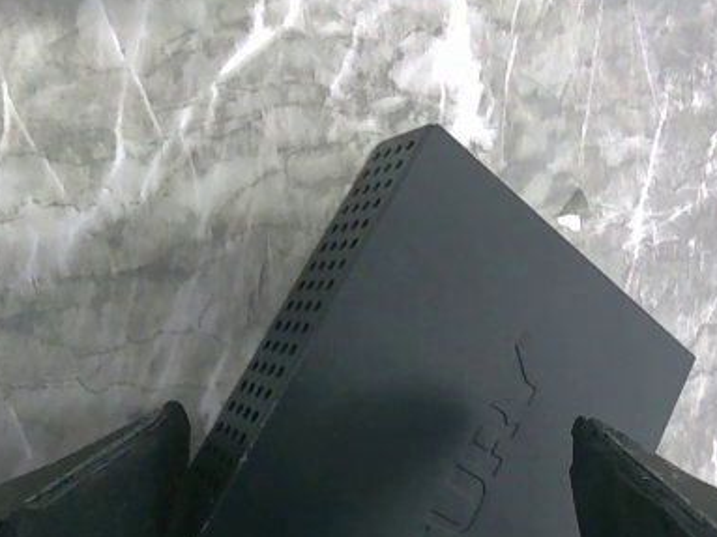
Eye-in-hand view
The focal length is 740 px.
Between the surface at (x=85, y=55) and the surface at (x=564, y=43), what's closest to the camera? surface at (x=85, y=55)
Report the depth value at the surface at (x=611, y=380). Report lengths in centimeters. 17.1
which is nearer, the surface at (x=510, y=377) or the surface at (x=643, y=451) surface at (x=643, y=451)
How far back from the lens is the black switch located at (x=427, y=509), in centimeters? 14.7
